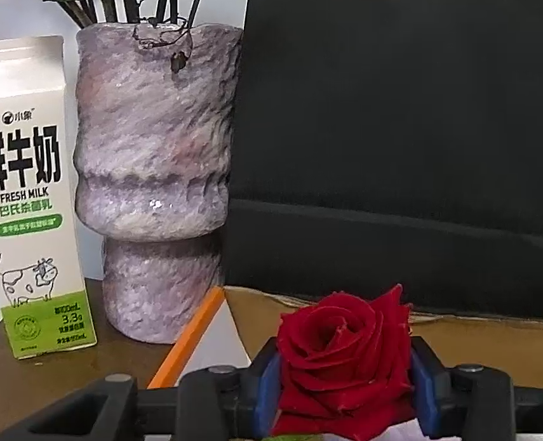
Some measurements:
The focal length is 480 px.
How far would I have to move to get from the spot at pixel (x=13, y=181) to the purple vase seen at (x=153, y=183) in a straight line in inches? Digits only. 4.0
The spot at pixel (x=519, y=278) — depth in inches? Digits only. 11.3
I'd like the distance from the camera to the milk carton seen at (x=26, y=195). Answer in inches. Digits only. 11.8
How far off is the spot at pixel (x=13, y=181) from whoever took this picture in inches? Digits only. 11.5
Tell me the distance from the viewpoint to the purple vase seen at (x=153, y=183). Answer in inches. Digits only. 12.2
